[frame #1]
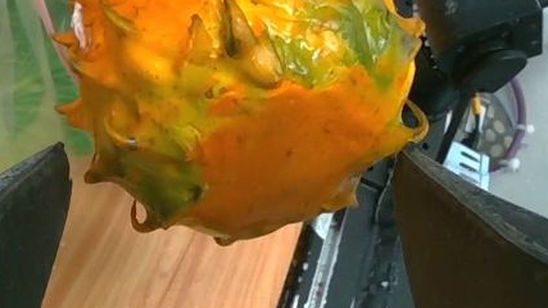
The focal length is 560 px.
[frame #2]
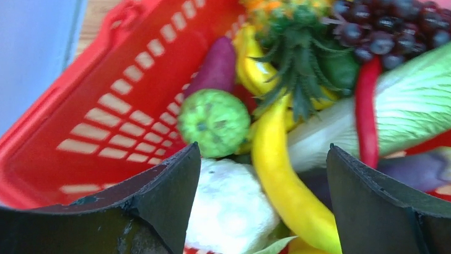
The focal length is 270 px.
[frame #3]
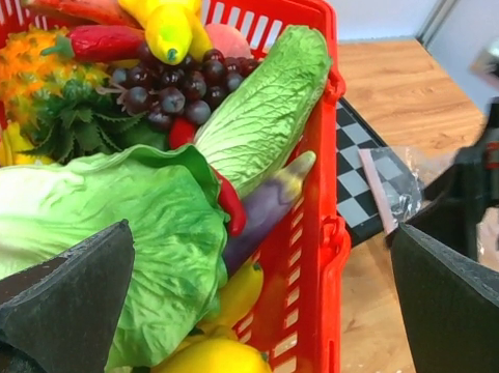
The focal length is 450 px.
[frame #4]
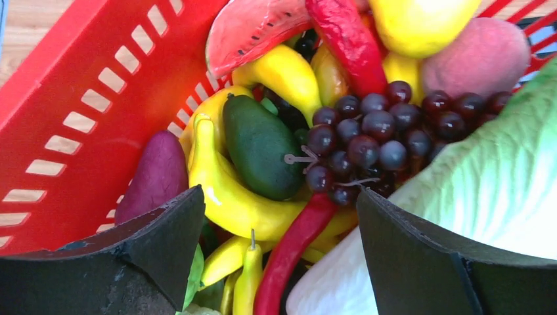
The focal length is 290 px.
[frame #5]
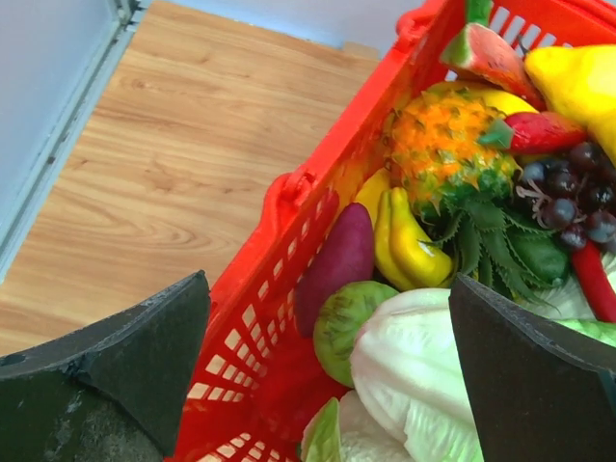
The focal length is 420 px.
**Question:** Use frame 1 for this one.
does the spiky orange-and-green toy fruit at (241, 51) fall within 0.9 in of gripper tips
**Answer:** no

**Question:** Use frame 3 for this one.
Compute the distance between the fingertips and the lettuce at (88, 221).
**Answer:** ~5.1 in

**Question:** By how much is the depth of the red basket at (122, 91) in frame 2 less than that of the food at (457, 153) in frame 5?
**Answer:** 2.3 in

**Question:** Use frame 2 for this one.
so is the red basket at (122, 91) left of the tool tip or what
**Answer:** yes

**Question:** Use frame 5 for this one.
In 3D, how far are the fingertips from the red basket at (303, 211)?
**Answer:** ~3.0 in

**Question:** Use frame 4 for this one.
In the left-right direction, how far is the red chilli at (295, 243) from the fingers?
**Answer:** right: 0.4 in

